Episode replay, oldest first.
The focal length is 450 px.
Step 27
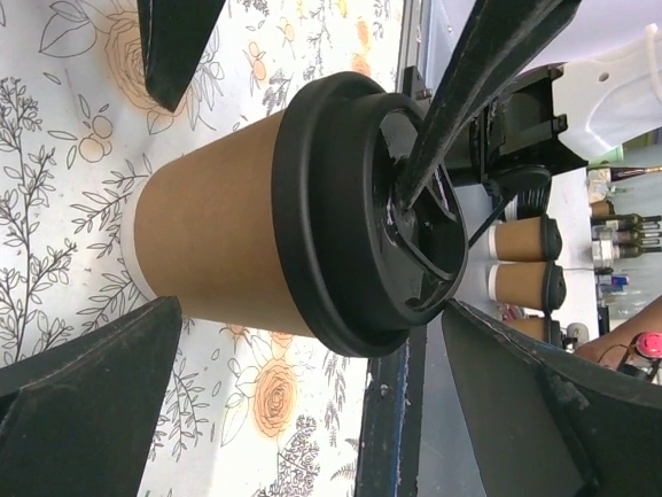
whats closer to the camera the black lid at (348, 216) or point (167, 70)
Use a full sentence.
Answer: Of the black lid at (348, 216) and point (167, 70), the shallower in depth is the black lid at (348, 216).
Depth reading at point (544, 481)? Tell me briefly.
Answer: The camera depth at point (544, 481) is 3.4 in.
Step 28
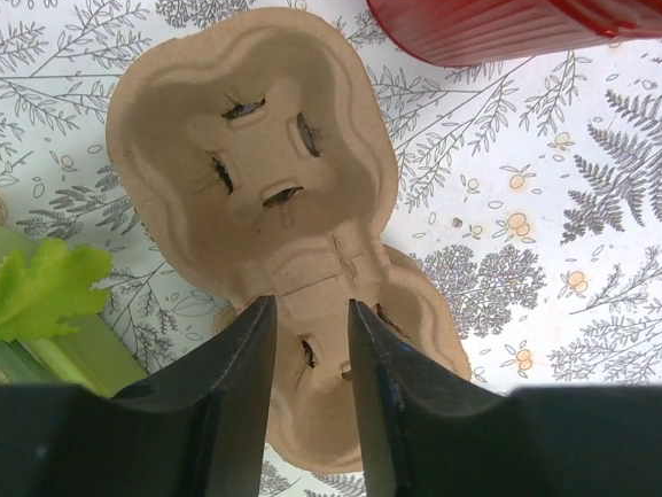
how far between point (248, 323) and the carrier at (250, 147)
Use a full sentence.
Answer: The distance of point (248, 323) from the carrier at (250, 147) is about 5.0 in.
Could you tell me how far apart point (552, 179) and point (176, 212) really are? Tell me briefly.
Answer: Straight-line distance, point (552, 179) to point (176, 212): 8.4 in.
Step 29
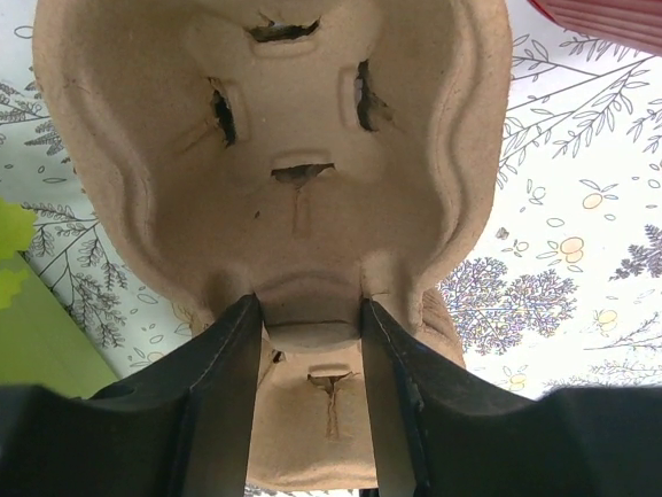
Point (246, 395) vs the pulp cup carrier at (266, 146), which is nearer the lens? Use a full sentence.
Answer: Of the pulp cup carrier at (266, 146) and point (246, 395), the one nearer the lens is point (246, 395).
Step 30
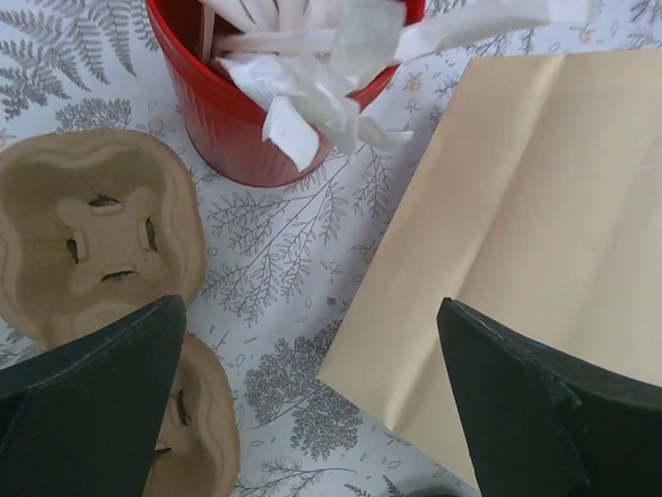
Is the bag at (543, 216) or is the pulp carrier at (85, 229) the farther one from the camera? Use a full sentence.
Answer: Seen from the camera, of the bag at (543, 216) and the pulp carrier at (85, 229) the further one is the pulp carrier.
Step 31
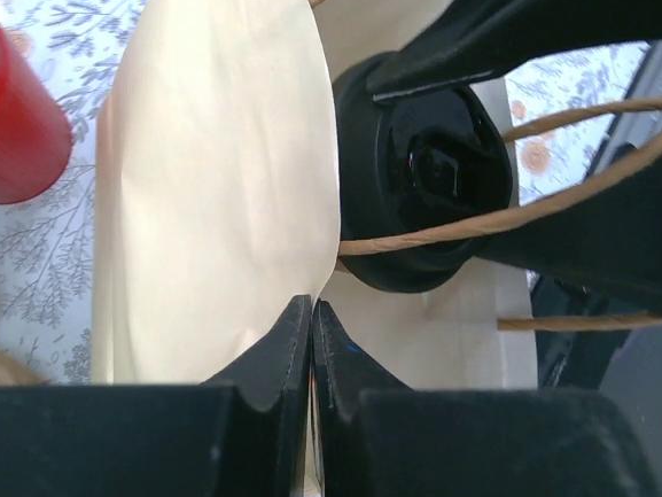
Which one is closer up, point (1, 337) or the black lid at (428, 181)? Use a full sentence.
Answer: Out of point (1, 337) and the black lid at (428, 181), closest to the camera is the black lid at (428, 181).
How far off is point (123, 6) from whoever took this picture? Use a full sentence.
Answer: The estimated depth of point (123, 6) from the camera is 15.3 in.
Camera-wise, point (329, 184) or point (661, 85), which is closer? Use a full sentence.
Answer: Of point (329, 184) and point (661, 85), the one in front from the camera's view is point (329, 184).
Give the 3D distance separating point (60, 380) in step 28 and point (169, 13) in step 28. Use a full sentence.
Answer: The actual distance between point (60, 380) in step 28 and point (169, 13) in step 28 is close to 7.0 in.
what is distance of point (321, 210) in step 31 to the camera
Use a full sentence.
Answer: Along the camera's viewing axis, point (321, 210) in step 31 is 5.6 in out.
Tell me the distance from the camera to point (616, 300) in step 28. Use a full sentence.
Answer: The range from the camera to point (616, 300) in step 28 is 11.8 in.
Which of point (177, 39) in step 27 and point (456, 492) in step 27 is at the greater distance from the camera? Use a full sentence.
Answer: Between point (177, 39) in step 27 and point (456, 492) in step 27, the greater distance from the camera belongs to point (456, 492) in step 27.
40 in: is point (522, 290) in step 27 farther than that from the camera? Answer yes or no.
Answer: no
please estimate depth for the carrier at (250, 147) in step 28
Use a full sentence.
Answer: The distance between the lens and the carrier at (250, 147) in step 28 is 8.6 in.
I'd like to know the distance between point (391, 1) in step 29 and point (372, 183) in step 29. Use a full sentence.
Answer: Going straight from point (391, 1) in step 29 to point (372, 183) in step 29 covers 2.2 in.
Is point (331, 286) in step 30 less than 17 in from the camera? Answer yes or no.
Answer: yes
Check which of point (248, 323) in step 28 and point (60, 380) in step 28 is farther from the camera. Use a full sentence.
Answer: Of point (248, 323) in step 28 and point (60, 380) in step 28, the one farther from the camera is point (60, 380) in step 28.
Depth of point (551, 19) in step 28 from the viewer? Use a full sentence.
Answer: The estimated depth of point (551, 19) in step 28 from the camera is 4.7 in.
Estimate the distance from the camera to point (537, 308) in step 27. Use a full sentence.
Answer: In camera coordinates, point (537, 308) in step 27 has a depth of 28.5 in.
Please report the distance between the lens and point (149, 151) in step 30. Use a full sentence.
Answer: The camera sees point (149, 151) in step 30 at a depth of 9.1 in.
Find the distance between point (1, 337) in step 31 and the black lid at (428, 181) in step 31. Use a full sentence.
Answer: A string stretched from point (1, 337) in step 31 to the black lid at (428, 181) in step 31 would measure 13.9 in.
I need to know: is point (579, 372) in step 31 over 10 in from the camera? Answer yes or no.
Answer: yes
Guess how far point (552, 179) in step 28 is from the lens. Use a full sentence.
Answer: The range from the camera to point (552, 179) in step 28 is 10.6 in.
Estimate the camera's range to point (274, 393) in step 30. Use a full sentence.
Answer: The distance from the camera to point (274, 393) in step 30 comes out to 11.8 in.
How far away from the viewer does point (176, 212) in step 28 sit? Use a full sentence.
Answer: The distance from the camera to point (176, 212) in step 28 is 7.3 in.
